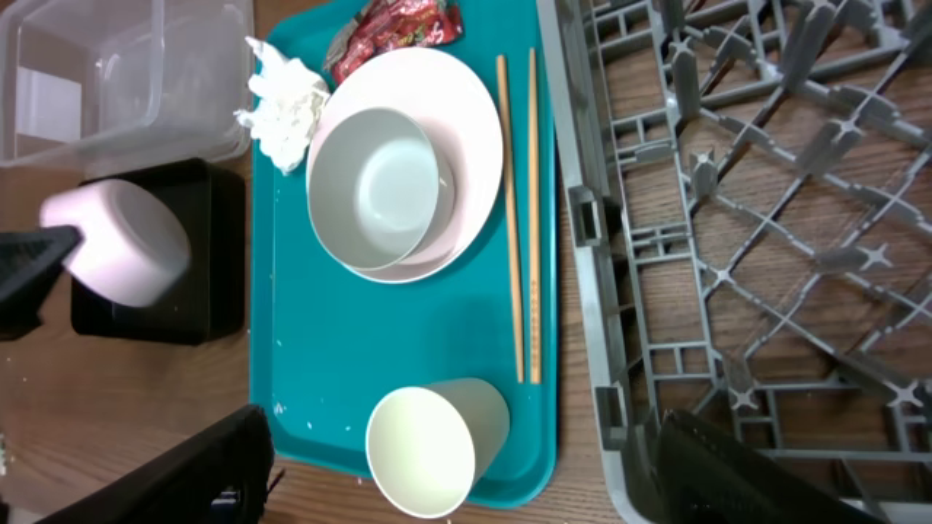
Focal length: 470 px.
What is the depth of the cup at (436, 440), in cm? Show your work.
Real span ≈ 7.6 cm
Opposite edges: (379, 402), (484, 473)
Span in pixels = √((484 - 379)² + (473 - 402)²) = 127 px
Distance = focal length · real span / span in pixels = 470 · 7.6 / 127 = 28.1 cm
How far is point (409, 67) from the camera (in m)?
0.373
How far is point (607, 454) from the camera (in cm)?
21.6
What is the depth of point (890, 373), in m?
0.197
